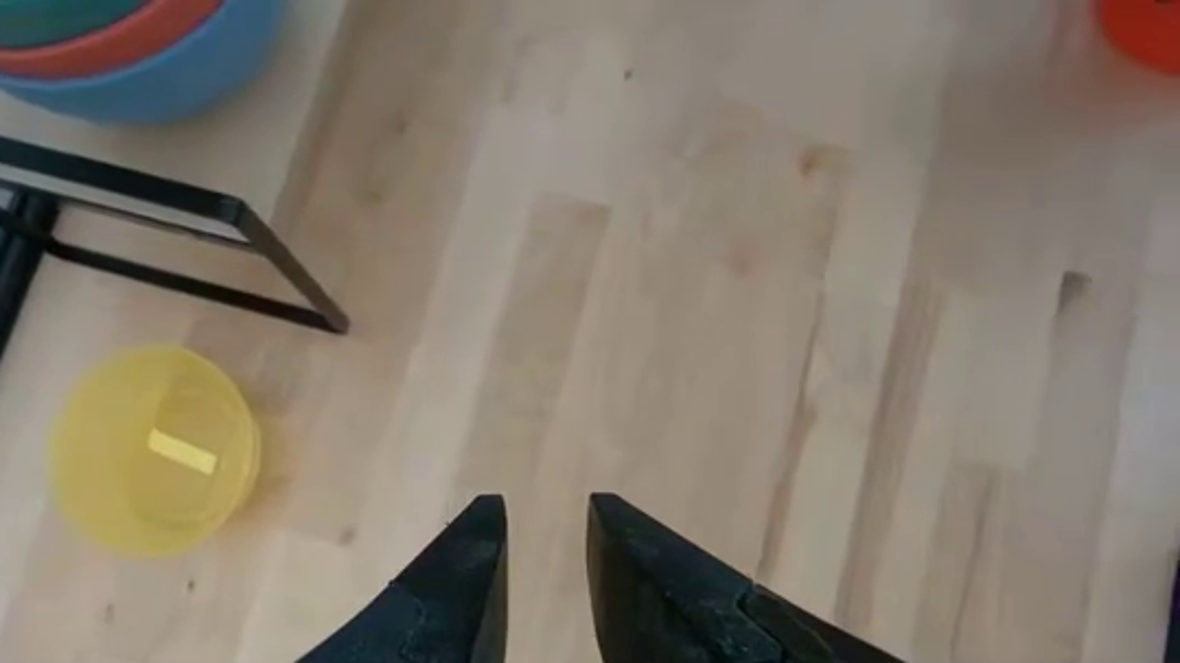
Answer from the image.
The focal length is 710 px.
(1) Edge to edge, how wide is the yellow bowl at column 156, row 440? No need to be exact.
Solution: 12 cm.
(2) What's the length of the vector from the yellow bowl at column 156, row 440 to the red bowl at column 121, row 44? No need to be exact.
Solution: 26 cm.
(3) Please tell me the depth of the yellow bowl at column 156, row 440 as seen from the camera. No need to be exact.
Solution: 44 cm.
